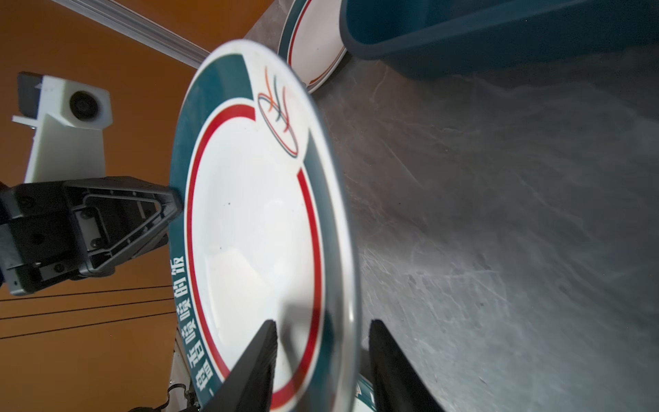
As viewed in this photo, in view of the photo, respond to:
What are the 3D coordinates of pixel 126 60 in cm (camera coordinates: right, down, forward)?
(-48.9, -32.6, 57.9)

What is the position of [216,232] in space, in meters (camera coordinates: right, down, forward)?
(-0.070, 0.020, 0.153)

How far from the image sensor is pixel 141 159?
23.79 inches

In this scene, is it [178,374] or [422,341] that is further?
[178,374]

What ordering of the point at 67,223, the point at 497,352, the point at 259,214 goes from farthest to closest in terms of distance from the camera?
the point at 67,223
the point at 497,352
the point at 259,214

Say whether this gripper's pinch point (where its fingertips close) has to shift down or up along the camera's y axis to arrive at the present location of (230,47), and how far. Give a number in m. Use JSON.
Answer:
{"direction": "up", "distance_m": 0.109}

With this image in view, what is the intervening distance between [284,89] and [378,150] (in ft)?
0.543

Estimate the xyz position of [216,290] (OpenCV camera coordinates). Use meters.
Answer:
(-0.069, 0.056, 0.152)

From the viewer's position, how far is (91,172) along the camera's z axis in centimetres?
19.5

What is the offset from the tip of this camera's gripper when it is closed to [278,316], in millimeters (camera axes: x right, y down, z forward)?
(-18, -2, 8)

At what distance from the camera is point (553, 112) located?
133 millimetres

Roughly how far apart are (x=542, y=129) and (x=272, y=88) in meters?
0.158

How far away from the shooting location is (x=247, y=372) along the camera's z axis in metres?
0.067

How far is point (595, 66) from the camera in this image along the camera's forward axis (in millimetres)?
123

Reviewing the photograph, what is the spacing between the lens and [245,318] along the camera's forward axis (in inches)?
4.98

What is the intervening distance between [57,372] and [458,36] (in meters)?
0.910

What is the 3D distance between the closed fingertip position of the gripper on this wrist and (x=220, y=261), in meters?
0.086

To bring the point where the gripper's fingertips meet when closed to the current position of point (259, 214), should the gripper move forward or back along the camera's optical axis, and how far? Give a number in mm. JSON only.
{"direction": "forward", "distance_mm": 20}

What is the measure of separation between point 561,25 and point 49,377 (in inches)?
37.34

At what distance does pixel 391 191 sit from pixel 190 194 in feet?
0.529

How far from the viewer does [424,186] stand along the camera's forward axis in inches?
7.24

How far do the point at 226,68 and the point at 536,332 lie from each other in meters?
0.205

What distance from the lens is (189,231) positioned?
0.562ft

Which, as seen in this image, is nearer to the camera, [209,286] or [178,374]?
[209,286]

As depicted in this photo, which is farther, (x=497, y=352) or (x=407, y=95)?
(x=407, y=95)

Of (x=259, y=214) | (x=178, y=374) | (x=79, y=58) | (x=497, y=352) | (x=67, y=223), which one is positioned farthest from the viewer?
(x=178, y=374)

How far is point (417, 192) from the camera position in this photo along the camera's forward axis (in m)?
0.188
